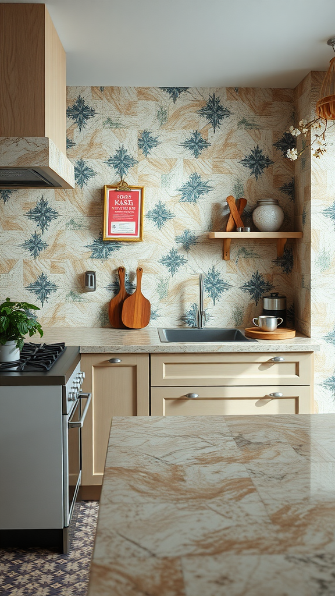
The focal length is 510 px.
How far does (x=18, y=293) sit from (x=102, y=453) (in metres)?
1.24

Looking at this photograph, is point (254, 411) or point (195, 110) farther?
point (195, 110)

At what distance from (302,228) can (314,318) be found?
61cm

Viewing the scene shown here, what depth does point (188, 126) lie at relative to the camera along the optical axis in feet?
11.3

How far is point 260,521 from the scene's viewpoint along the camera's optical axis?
37.5 inches

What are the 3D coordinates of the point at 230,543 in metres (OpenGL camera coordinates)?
(0.11, -0.42, -0.88)

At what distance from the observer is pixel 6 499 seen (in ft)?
7.57

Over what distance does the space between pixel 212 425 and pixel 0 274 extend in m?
2.37

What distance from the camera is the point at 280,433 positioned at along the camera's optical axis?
1.43 meters

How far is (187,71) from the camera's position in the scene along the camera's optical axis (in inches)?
124

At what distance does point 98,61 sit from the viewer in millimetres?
2979

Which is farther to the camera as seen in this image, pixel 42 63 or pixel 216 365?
pixel 216 365

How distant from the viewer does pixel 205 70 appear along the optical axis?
3129mm

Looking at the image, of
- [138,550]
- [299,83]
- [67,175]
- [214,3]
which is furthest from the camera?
[299,83]

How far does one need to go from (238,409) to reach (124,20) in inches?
82.7

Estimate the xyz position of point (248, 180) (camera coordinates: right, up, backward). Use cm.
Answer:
(55, 81, -349)

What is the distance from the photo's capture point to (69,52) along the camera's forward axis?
2848 millimetres

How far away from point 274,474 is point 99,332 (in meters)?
2.21

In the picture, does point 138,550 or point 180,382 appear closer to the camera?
point 138,550

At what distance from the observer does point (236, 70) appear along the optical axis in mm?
3113

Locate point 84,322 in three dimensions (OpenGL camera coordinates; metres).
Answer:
(-0.57, -0.16, -3.48)

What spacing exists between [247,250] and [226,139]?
77 centimetres

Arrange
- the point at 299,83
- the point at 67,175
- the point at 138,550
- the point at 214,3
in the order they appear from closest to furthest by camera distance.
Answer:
the point at 138,550 < the point at 214,3 < the point at 67,175 < the point at 299,83
